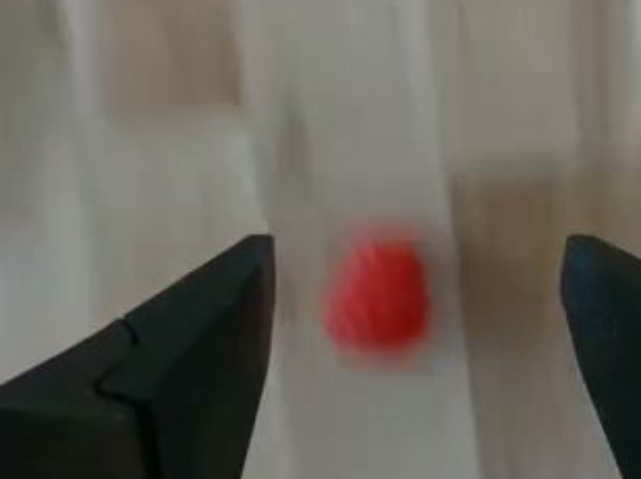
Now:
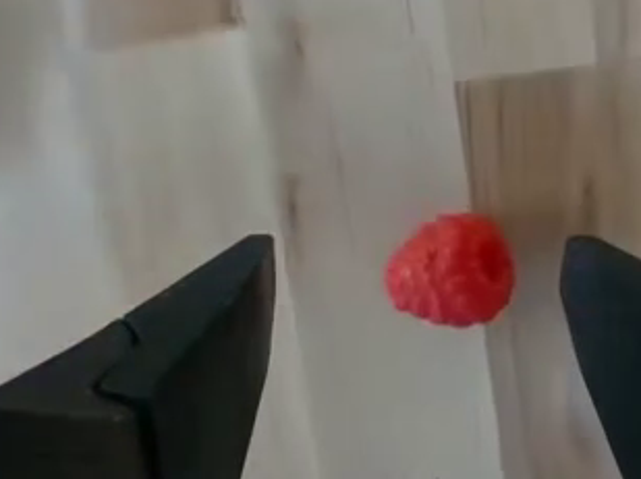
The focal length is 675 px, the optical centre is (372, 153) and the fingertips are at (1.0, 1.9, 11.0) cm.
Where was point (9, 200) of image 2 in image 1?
[5, 271]
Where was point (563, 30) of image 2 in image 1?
[547, 121]
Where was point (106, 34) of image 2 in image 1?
[117, 112]
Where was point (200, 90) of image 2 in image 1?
[201, 168]
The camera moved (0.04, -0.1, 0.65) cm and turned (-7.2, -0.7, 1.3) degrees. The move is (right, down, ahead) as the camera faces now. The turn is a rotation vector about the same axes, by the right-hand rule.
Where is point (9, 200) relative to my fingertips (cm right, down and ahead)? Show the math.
In image 1: (5, 271)
Lens distortion: small, but the point shifts too little to triangulate reliably
Depth by eye ≈ 16.5 cm
Right of the camera = (x − centre x) × depth / focal length = (9 − 372) × 16.5 / 675 = -8.9 cm
Down from the camera = (y − centre y) × depth / focal length = (200 − 153) × 16.5 / 675 = 1.1 cm
From the fingertips = (right, down, depth) − fingertips = (-8.9, 1.1, 16.5) − (1.0, 1.9, 11.0) = (-9.9, -0.8, 5.5) cm
Between the fingers? no
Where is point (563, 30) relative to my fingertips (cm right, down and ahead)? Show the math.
In image 1: (547, 121)
Lens distortion: small
With the camera's turn undone = (547, 121) rotated by (7.2, 0.7, -1.3) degrees = (557, 31)
Shift in x = 557 − 563 = -6 px, too small to triangulate
Depth by eye ≈ 13.8 cm
Right of the camera = (x − centre x) × depth / focal length = (563 − 372) × 13.8 / 675 = 3.9 cm
Down from the camera = (y − centre y) × depth / focal length = (30 − 153) × 13.8 / 675 = -2.5 cm
From the fingertips = (right, down, depth) − fingertips = (3.9, -2.5, 13.8) − (1.0, 1.9, 11.0) = (2.9, -4.4, 2.8) cm
Between the fingers? no
